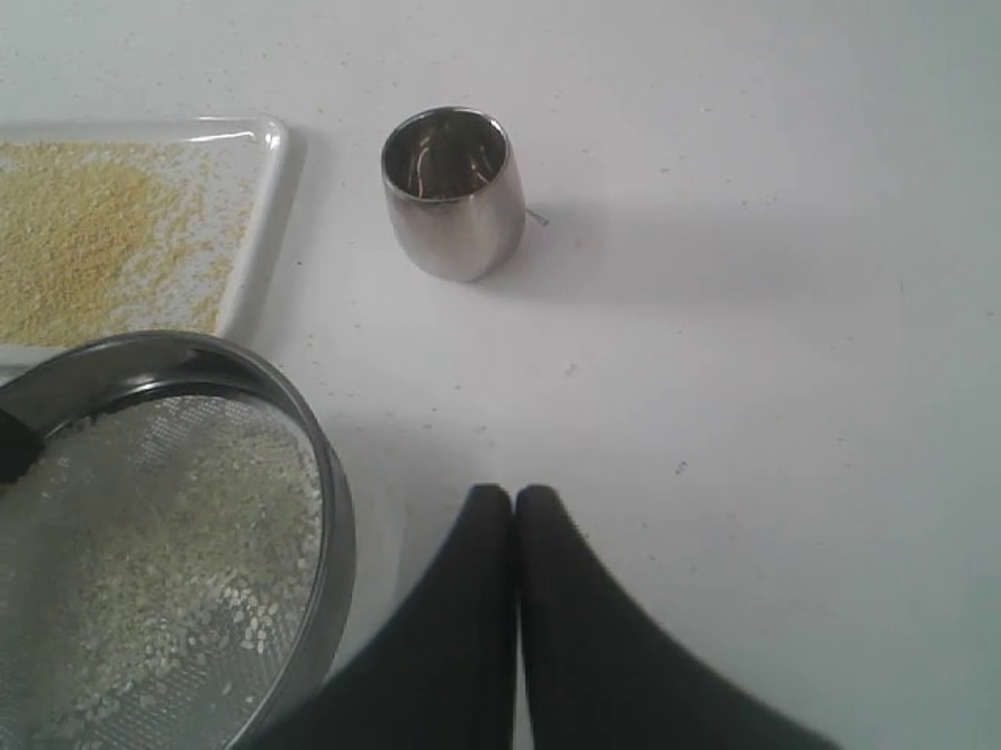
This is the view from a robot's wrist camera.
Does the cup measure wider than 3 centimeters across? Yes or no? Yes
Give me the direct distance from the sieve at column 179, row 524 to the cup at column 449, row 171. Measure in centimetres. 23.4 centimeters
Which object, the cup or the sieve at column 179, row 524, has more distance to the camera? The cup
